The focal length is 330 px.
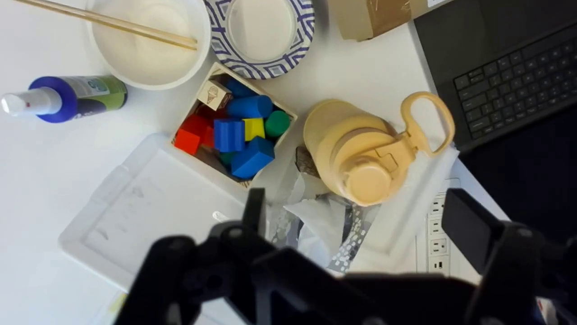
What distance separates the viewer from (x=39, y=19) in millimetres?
471

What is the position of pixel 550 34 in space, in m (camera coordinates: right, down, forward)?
(0.399, -0.200, 0.511)

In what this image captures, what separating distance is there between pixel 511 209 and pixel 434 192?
0.448 ft

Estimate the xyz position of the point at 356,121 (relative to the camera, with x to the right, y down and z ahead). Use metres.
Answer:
(0.067, -0.044, 0.337)

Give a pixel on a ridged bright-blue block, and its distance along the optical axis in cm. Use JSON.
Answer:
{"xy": [229, 136], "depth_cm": 44.9}

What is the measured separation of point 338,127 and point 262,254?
25.6cm

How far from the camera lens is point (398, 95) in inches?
20.84

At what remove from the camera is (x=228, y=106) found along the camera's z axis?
0.473 meters

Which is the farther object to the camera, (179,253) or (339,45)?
(339,45)

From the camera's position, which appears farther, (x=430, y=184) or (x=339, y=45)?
(x=430, y=184)

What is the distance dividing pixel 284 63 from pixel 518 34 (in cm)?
36.3

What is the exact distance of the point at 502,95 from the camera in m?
0.534

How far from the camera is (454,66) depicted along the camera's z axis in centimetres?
51.6

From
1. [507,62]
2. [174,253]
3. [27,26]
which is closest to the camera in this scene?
[174,253]

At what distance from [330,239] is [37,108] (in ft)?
1.117

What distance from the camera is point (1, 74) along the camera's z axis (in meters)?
0.489

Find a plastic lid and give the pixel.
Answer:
[167,194]

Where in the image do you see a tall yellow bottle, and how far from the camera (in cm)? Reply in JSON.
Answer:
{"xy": [367, 180], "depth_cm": 29.0}

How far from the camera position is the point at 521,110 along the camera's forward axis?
541 millimetres

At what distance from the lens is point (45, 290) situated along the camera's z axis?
0.590 m
